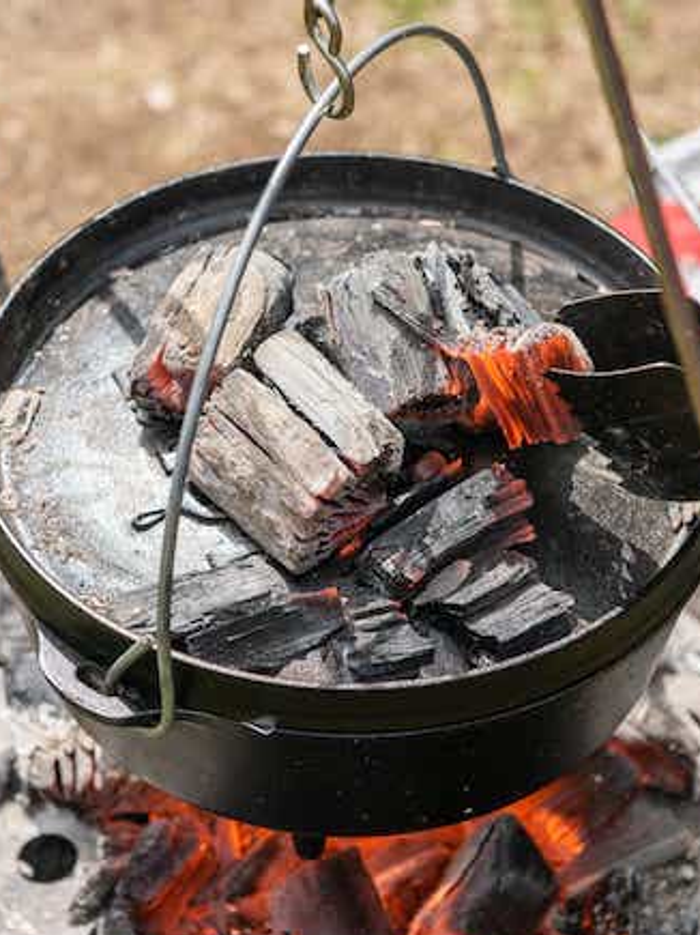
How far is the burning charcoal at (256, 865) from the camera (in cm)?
122.8
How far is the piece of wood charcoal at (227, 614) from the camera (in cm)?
102.8
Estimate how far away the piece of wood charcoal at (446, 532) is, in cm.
104.6
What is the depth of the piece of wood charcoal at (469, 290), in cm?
109.0
